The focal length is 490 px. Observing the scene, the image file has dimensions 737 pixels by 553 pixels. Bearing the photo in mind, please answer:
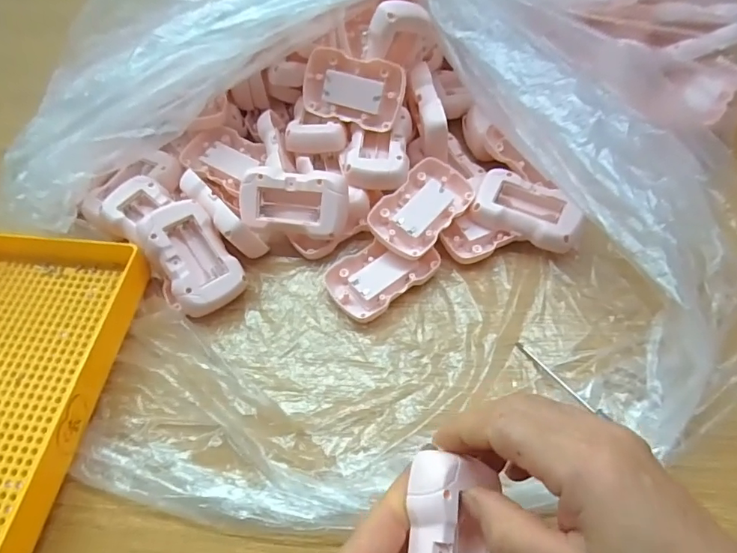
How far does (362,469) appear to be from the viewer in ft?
1.05

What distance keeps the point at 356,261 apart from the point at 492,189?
0.415 feet

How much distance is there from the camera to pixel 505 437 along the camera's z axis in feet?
0.68

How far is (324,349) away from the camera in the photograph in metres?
0.37

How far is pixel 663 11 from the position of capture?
45.2 cm

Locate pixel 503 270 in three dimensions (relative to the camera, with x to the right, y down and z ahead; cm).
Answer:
(11.0, -0.5, 40.2)

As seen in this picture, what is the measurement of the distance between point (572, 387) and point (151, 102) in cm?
38.8

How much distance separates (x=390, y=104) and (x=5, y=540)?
1.283 ft

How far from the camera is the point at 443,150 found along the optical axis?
41.7 cm

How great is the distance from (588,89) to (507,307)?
16.5cm

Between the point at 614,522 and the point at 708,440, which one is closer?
the point at 614,522

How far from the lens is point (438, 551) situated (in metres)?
0.22

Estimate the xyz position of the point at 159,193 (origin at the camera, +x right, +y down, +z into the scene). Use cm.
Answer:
(-17.2, -6.8, 40.6)

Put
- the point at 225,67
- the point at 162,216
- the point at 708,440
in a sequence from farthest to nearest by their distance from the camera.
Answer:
the point at 225,67 > the point at 162,216 > the point at 708,440

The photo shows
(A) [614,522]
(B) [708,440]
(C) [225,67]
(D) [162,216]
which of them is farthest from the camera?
(C) [225,67]

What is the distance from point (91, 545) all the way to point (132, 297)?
0.17 meters

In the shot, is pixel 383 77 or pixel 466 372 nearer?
pixel 466 372

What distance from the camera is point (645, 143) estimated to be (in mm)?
330

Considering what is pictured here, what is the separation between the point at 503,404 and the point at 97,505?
270 mm

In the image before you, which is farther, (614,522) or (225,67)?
(225,67)

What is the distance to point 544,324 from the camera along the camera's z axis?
1.226 ft

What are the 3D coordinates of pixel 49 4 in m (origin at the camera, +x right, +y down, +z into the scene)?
(-0.512, -0.437, 0.793)

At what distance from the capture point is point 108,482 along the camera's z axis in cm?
31.6
